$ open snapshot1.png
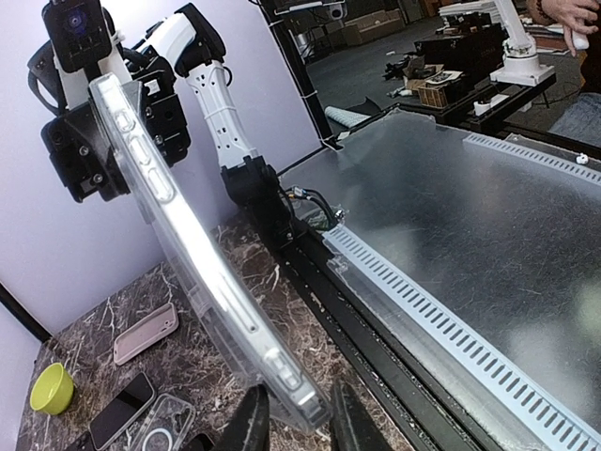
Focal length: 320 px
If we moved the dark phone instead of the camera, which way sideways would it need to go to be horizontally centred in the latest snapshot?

right

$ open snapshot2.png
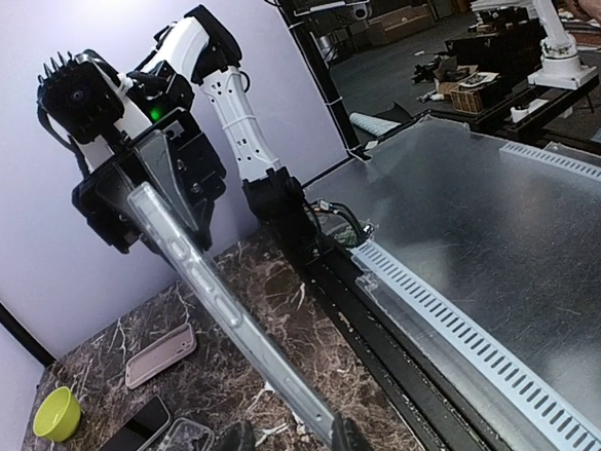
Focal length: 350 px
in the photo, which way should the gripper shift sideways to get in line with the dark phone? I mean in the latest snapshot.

left

